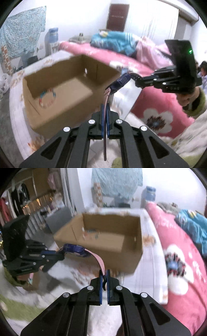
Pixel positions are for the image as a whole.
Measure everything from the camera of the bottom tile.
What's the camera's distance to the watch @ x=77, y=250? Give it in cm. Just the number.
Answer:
13.3
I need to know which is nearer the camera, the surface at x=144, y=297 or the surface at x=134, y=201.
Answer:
surface at x=144, y=297
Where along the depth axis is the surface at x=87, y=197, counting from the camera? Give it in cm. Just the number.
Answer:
163.8
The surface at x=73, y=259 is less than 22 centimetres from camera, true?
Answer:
nope
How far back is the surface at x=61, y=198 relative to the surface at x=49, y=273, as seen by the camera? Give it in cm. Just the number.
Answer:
114.1
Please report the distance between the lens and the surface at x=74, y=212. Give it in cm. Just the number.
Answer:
177.3
